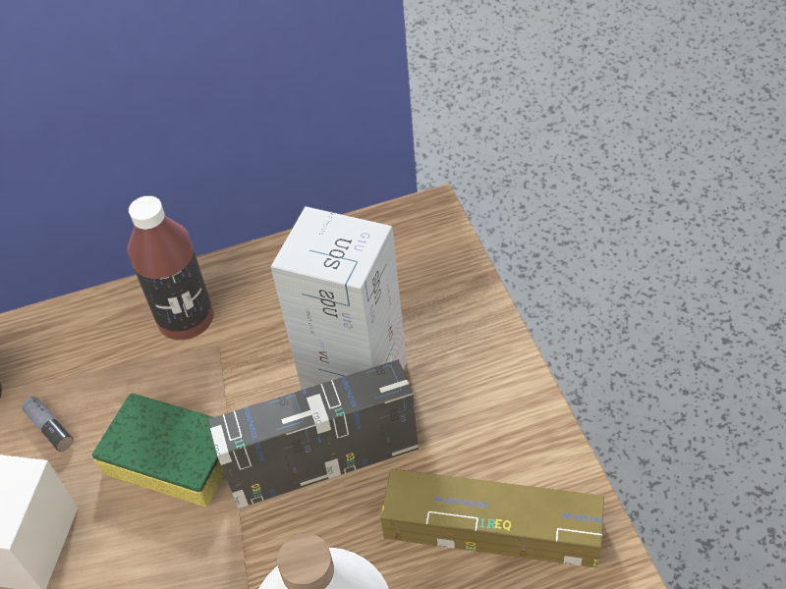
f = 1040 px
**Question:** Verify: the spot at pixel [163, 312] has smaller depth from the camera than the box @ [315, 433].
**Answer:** No

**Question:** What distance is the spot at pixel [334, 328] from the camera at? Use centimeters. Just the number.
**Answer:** 89.9

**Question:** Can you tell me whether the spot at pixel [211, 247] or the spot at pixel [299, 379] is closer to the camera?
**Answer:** spot at pixel [299, 379]

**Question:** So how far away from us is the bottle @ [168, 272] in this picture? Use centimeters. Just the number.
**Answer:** 99.4

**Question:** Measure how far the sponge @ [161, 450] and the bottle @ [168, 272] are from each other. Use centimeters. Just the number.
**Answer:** 16.9

